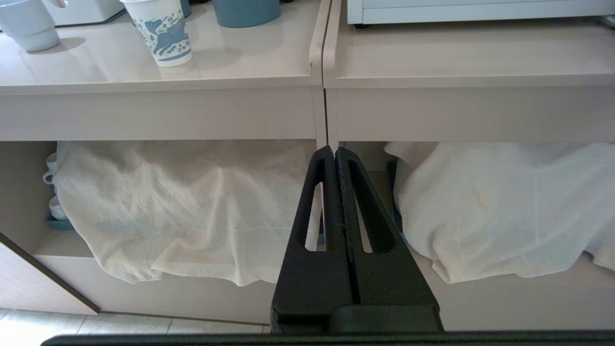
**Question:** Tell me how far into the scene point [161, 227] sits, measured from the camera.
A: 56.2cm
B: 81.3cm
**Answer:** B

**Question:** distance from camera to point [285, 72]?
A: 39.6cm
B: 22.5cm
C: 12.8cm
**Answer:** A

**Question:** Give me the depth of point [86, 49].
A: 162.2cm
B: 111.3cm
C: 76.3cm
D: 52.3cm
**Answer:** D

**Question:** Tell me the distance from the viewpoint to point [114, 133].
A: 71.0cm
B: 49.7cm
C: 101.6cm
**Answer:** B

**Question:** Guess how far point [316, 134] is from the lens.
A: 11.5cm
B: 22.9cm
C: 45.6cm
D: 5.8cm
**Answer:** C

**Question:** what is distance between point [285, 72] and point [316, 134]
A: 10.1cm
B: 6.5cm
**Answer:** A

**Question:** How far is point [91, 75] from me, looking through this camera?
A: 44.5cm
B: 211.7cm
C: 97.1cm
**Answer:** A

